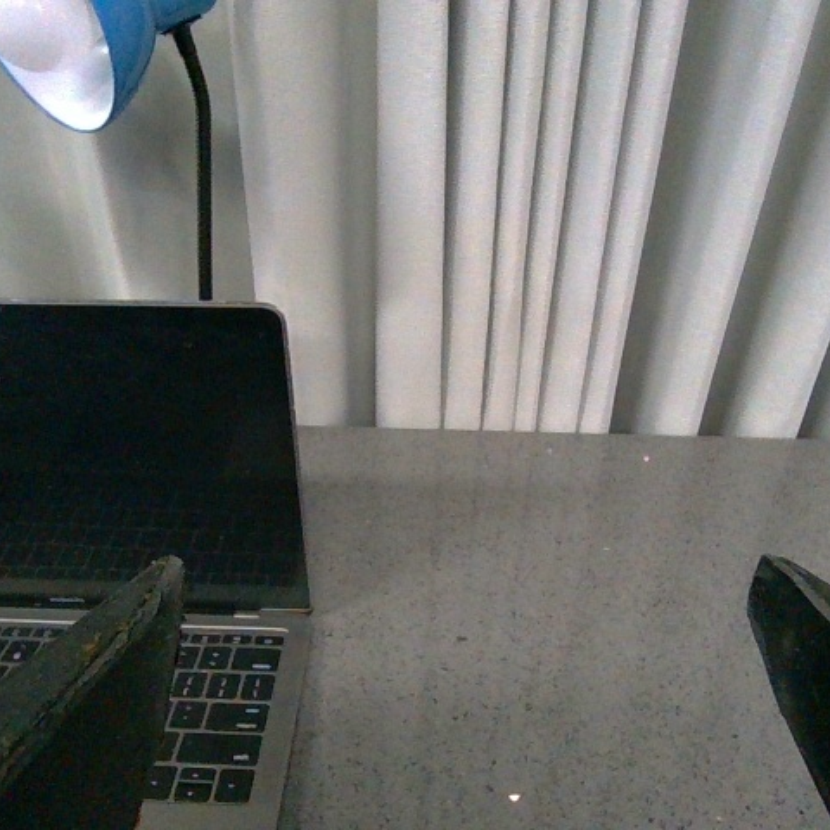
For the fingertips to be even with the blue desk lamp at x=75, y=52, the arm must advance 13 inches.
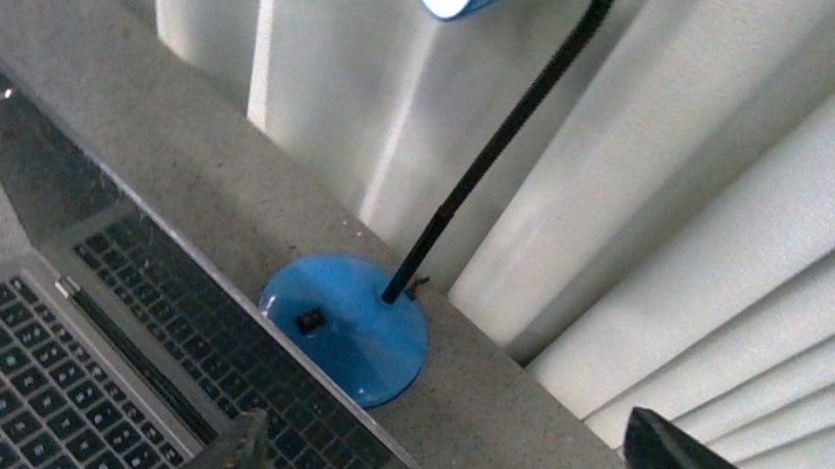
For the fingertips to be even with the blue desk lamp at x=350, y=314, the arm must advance 11 inches.
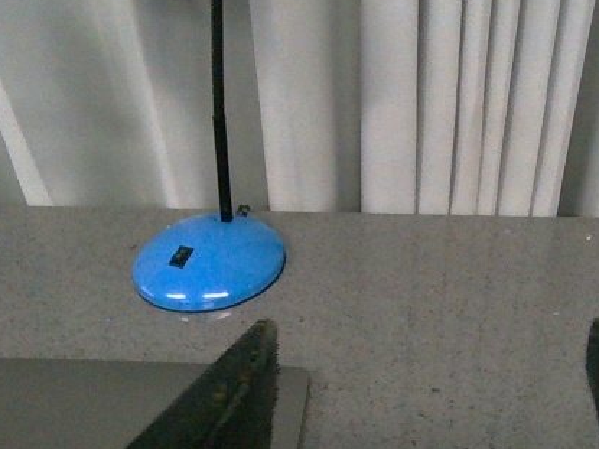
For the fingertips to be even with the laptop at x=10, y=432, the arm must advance 7 inches.
